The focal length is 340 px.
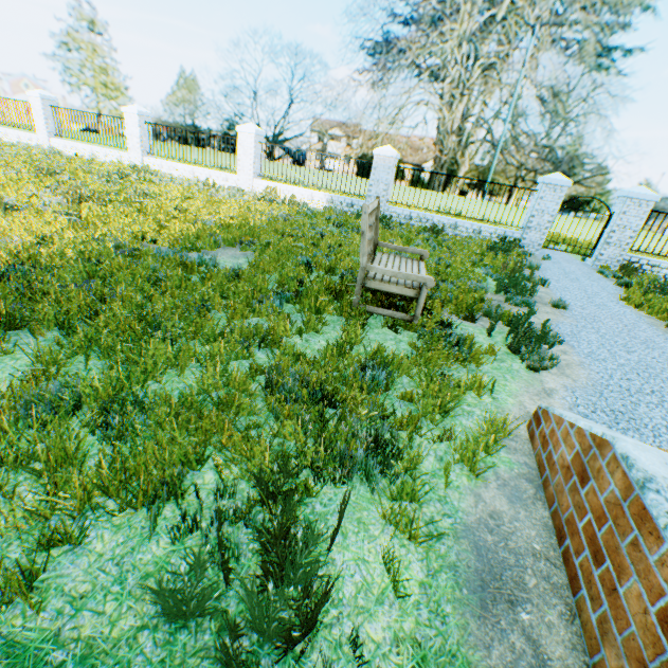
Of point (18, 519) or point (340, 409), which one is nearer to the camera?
point (18, 519)

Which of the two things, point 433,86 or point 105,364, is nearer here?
point 105,364

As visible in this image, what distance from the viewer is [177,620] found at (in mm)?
1429

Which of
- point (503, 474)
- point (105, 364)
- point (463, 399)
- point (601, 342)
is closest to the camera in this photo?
point (503, 474)

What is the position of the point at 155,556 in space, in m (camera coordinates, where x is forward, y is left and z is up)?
(1.63, 0.87, -1.08)

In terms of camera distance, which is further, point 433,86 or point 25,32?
point 433,86

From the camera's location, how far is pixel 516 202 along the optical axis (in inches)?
2330

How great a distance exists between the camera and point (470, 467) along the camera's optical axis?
2.44 metres

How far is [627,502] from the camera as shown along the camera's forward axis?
5.21ft

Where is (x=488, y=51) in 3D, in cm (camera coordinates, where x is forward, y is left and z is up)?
(5013, -2266, 4151)

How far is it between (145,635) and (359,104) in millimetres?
67054

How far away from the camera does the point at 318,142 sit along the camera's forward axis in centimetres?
5850

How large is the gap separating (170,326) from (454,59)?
66.8 m

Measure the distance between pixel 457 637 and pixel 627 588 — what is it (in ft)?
2.47

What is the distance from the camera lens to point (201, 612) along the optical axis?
4.69ft

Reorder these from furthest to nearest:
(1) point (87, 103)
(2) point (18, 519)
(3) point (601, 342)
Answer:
(1) point (87, 103) → (3) point (601, 342) → (2) point (18, 519)

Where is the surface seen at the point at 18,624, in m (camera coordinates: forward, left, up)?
(1.34, 1.26, -1.16)

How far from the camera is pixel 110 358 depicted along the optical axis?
9.21 feet

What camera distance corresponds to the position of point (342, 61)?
52886 mm

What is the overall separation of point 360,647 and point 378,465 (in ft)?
2.75

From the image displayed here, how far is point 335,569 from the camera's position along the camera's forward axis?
5.62ft

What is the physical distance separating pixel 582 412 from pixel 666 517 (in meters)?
2.29

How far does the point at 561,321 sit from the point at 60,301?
7.00 metres
